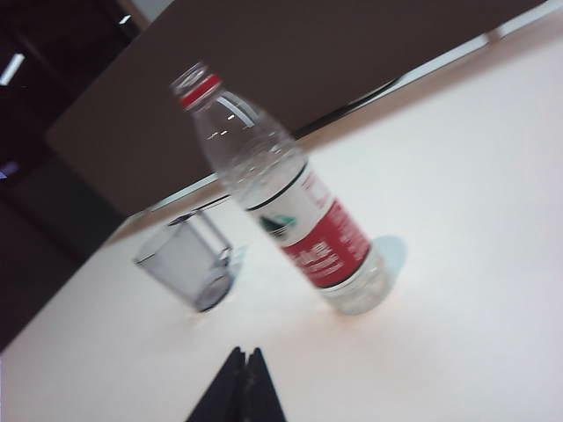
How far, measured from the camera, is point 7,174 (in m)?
2.398

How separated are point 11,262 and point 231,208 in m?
2.208

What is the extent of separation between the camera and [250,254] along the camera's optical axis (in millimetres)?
551

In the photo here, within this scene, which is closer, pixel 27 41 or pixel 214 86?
pixel 214 86

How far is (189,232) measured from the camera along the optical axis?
0.478 m

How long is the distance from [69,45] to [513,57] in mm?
2979

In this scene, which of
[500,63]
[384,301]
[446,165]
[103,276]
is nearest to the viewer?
[384,301]

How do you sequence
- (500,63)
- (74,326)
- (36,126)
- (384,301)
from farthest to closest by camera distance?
(36,126) > (74,326) > (500,63) > (384,301)

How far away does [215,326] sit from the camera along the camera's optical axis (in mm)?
464

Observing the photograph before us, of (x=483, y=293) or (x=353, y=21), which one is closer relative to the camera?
(x=483, y=293)

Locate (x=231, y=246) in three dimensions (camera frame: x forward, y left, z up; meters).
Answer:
(0.614, 0.084, -0.057)

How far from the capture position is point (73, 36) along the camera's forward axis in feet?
9.024

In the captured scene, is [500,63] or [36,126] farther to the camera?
[36,126]

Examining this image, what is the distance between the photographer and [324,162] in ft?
2.119

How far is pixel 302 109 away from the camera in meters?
0.780

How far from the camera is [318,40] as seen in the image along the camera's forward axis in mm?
669

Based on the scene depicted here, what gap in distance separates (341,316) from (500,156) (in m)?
0.210

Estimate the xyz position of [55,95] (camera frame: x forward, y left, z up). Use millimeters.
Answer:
(2636, 1513, 750)

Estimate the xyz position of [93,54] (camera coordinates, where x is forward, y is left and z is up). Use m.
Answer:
(2.830, 1.357, 1.096)

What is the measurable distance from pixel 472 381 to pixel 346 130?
0.521m

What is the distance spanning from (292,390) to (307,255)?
0.353ft

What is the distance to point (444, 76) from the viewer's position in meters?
0.609

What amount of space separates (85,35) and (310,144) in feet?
8.966
